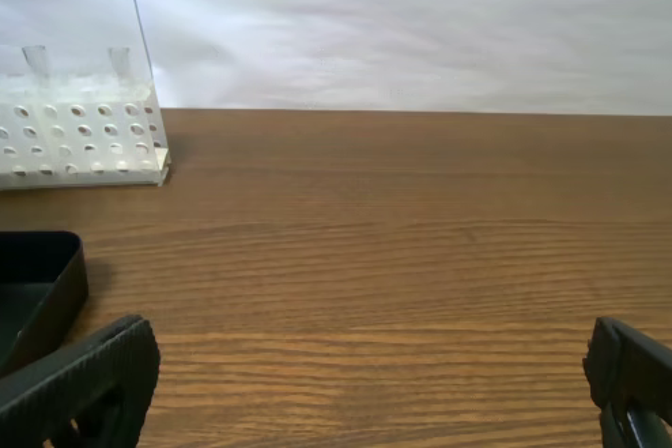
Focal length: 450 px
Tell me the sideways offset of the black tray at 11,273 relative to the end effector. Close to 266mm left.
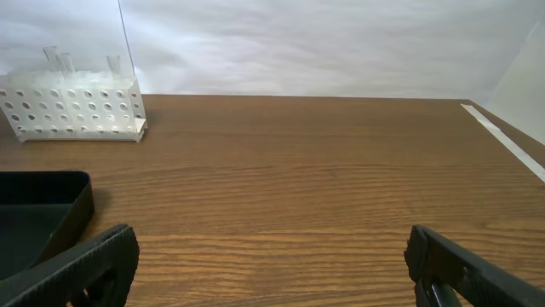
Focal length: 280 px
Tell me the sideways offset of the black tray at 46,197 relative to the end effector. Close to 266mm left.
